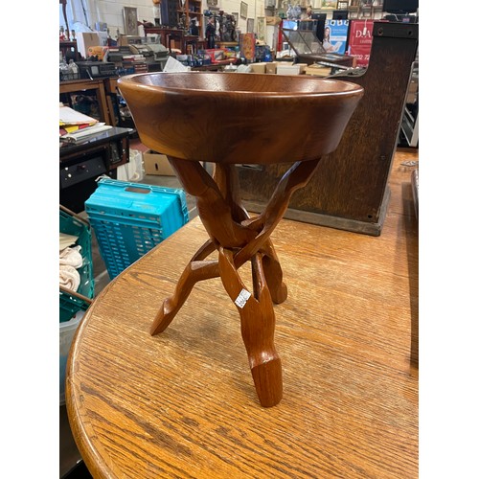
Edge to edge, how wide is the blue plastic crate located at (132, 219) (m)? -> 0.35 m.
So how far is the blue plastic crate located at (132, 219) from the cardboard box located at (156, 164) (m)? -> 1.77 m.
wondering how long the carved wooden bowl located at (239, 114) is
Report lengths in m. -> 0.34 m.
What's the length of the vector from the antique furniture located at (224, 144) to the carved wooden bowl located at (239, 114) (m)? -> 0.06 m.
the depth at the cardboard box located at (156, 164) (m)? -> 3.47 m.
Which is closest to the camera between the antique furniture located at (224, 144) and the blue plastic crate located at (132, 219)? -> The antique furniture.
